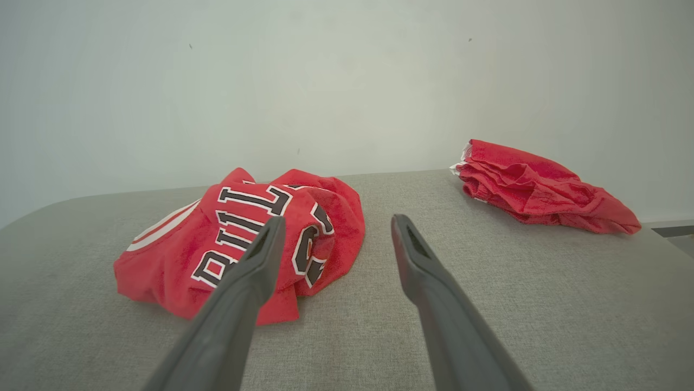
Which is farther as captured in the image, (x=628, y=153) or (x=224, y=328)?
(x=628, y=153)

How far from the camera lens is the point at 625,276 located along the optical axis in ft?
0.762

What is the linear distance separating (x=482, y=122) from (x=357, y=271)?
50.7cm

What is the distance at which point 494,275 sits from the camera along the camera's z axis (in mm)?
245

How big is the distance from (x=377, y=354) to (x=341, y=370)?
0.029 meters

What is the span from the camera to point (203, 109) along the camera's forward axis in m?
0.594

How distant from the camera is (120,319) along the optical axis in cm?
23.8

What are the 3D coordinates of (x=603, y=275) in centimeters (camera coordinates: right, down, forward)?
(24.2, 5.7, 23.5)

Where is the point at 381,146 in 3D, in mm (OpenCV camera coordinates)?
(84, -163, 619)

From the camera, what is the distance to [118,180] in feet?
2.282

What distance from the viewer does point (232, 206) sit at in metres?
0.207

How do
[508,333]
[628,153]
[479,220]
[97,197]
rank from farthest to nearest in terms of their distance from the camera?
[628,153] → [97,197] → [479,220] → [508,333]

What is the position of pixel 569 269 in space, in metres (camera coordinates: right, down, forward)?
(0.215, 0.052, 0.245)

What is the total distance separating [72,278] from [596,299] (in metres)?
0.534

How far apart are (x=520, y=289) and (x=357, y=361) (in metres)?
0.159

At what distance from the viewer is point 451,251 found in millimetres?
275

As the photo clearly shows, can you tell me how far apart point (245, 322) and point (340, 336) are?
156 millimetres

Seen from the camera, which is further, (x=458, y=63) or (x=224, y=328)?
(x=458, y=63)

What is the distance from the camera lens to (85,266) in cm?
30.2

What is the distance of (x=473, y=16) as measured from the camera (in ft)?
1.587

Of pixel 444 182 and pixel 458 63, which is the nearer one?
pixel 444 182

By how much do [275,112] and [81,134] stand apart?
20.31 inches

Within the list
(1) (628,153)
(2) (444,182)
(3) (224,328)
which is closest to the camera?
(3) (224,328)
